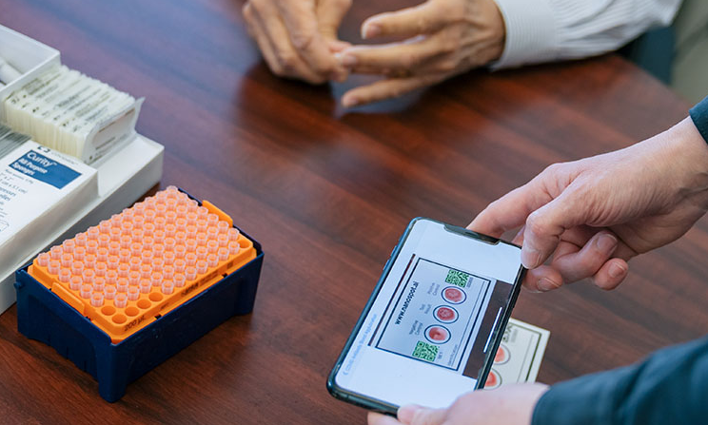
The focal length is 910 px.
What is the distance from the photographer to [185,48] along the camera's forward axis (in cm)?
106

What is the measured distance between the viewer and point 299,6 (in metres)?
1.05

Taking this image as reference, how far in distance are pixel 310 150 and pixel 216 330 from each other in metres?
0.27

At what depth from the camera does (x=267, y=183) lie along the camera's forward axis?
899 millimetres

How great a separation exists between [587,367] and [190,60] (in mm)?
563

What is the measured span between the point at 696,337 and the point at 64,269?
54cm

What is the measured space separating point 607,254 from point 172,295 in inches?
14.7

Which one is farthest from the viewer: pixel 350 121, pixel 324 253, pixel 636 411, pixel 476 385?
pixel 350 121

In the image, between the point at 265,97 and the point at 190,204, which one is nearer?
the point at 190,204

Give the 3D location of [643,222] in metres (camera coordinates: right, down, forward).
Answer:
(0.26, 0.01, 0.81)

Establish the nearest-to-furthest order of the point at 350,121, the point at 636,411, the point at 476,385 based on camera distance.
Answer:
the point at 636,411 < the point at 476,385 < the point at 350,121

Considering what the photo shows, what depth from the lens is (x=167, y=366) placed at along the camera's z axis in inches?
28.0

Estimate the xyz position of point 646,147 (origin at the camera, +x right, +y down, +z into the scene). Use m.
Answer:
(0.26, -0.06, 0.78)

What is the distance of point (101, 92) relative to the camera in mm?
823

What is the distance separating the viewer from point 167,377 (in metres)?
0.70

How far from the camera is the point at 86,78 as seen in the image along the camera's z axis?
838 mm

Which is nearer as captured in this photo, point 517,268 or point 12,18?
point 517,268

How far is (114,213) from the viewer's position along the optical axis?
81 centimetres

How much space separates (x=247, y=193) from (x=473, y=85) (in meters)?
0.37

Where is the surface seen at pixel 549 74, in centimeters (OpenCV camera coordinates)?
(25, -18, 115)

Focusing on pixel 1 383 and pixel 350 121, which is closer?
pixel 1 383

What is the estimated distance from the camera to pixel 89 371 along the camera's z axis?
688 mm

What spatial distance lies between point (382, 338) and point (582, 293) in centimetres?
25
